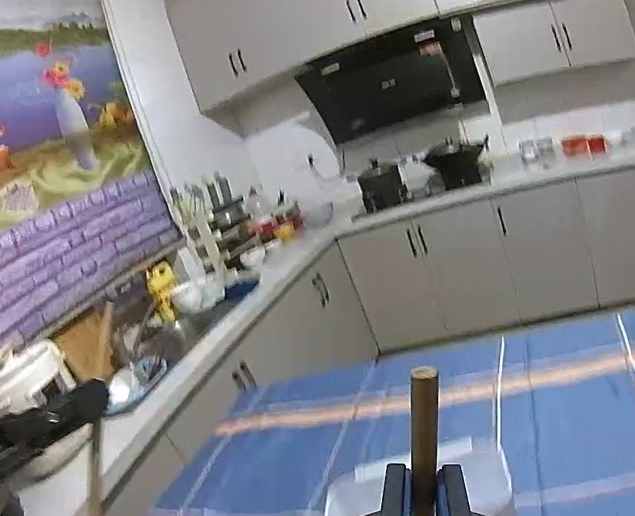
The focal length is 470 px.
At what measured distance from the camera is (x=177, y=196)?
2.246 m

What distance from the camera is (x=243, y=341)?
147.8 centimetres

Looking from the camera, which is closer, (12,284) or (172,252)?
(12,284)

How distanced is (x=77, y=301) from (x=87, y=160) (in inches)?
22.71

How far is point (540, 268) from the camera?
2099mm

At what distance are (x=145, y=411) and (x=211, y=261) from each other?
1207mm

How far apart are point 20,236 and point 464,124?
7.309 feet

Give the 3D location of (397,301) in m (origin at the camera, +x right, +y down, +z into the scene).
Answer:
(0.410, 0.225, 2.409)

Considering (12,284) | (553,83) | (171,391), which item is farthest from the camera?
(553,83)

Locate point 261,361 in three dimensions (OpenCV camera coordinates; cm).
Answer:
(-19.0, 33.7, 154.1)

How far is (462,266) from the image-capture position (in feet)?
7.321

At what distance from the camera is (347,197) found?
2.869 m

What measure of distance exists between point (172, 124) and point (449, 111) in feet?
4.891

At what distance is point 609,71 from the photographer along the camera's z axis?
2.118 metres

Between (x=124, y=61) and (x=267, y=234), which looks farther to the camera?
(x=267, y=234)

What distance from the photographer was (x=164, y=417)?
108.0cm

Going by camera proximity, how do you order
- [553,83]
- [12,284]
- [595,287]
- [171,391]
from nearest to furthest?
[171,391]
[12,284]
[595,287]
[553,83]

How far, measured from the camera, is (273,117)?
2876 mm

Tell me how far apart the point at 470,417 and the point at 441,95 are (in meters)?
2.186

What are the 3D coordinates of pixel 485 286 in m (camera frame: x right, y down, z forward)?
(0.823, 0.128, 2.225)

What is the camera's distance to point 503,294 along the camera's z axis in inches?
86.80

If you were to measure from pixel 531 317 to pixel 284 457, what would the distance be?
6.342 ft
